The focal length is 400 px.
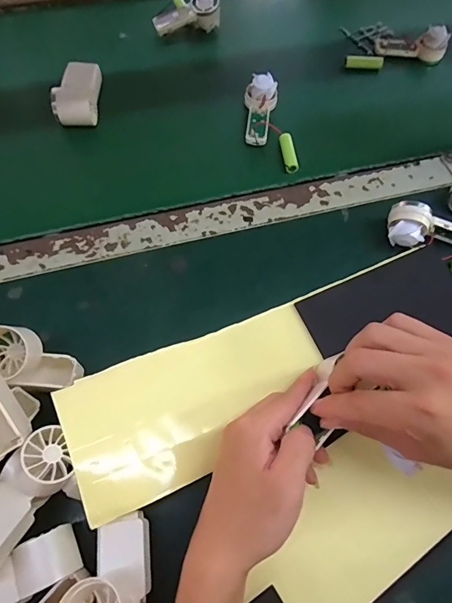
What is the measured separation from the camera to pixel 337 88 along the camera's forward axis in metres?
0.57

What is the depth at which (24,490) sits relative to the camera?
0.28 metres

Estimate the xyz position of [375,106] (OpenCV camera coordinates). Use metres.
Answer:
(0.213, -0.278, 0.574)

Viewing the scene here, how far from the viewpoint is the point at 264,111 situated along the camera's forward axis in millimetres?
493

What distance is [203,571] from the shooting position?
24.2cm

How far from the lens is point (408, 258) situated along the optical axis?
1.293 feet

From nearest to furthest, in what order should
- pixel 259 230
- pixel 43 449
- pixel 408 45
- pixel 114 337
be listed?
1. pixel 43 449
2. pixel 114 337
3. pixel 259 230
4. pixel 408 45

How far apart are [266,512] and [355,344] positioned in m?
0.12

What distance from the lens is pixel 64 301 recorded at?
38.2 cm

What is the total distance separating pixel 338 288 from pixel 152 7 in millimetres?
515

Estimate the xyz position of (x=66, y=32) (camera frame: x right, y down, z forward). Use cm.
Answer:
(-23.0, -38.8, 58.2)

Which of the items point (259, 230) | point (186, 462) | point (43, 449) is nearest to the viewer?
point (43, 449)

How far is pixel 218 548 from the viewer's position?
241mm

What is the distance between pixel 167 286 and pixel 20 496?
20.9cm

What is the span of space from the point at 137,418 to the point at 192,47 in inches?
21.03

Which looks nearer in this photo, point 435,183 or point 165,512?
point 165,512

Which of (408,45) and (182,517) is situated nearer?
(182,517)

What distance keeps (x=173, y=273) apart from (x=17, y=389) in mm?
171

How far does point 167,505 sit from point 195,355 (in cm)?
12.0

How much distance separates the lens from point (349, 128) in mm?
582

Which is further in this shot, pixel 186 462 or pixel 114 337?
pixel 114 337

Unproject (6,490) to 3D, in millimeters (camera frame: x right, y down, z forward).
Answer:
(-153, 131, 280)

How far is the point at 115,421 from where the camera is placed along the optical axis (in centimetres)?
30.8
